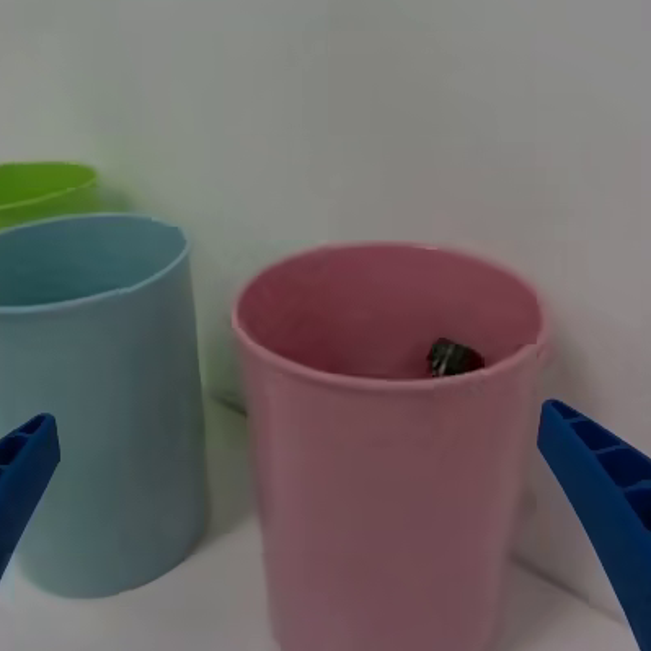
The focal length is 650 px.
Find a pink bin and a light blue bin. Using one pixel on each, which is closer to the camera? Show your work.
Pink bin: pixel (387, 524), depth ≈ 30.0 cm
Light blue bin: pixel (105, 328), depth ≈ 36.2 cm
Compare the depths: 30.0 < 36.2
Answer: pink bin
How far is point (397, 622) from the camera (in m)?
0.324
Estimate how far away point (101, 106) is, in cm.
62.8
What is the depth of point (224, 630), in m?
0.401
